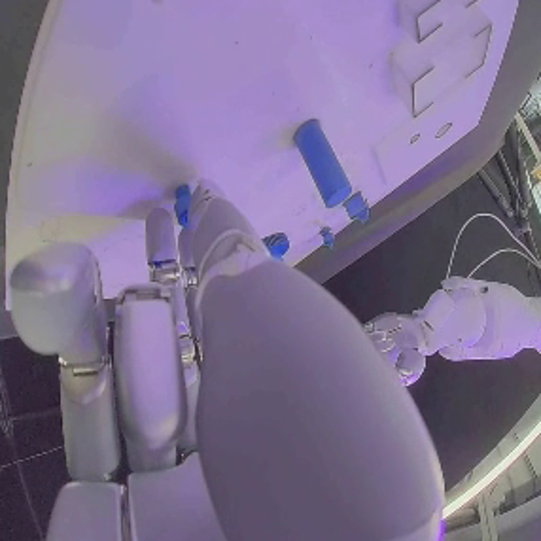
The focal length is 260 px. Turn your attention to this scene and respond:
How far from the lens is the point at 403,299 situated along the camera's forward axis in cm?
73.4

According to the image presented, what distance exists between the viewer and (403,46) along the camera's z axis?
0.118 meters

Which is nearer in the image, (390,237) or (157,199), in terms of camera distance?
(157,199)

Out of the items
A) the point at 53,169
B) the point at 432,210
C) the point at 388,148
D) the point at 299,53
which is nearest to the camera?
the point at 53,169

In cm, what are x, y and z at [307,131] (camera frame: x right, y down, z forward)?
(2.0, -6.0, 13.2)

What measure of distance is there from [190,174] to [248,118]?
0.042 metres

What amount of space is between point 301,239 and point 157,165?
24.5cm

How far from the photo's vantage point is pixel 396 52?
0.409 feet

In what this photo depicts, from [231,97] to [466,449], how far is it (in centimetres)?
125.9

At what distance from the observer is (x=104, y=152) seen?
97 millimetres

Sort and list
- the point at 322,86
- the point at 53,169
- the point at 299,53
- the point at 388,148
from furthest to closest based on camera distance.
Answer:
the point at 388,148 → the point at 322,86 → the point at 299,53 → the point at 53,169

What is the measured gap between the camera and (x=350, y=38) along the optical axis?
10.8cm

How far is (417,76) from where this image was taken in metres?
0.122

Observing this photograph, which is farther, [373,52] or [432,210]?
[432,210]

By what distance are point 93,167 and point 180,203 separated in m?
0.045

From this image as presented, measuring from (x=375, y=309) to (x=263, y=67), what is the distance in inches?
30.18

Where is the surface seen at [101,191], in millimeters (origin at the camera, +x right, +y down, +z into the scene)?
(-86, -33, 113)

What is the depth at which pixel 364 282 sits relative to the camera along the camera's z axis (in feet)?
2.596

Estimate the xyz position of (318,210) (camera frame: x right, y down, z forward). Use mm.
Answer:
(54, -54, 284)

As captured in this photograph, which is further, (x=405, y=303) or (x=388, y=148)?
(x=405, y=303)

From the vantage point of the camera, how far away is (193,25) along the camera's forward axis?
76 millimetres

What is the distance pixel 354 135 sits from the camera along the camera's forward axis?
0.601 ft

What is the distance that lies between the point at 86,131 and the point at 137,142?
2.4cm
